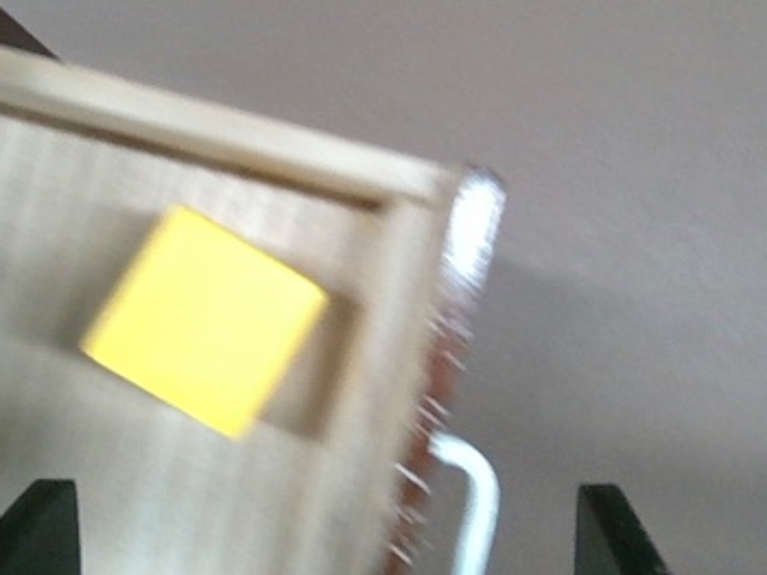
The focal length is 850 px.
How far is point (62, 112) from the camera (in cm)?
24.5
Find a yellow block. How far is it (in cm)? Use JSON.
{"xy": [206, 320], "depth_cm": 23.6}
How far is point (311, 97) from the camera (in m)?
0.416
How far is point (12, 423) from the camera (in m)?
0.272
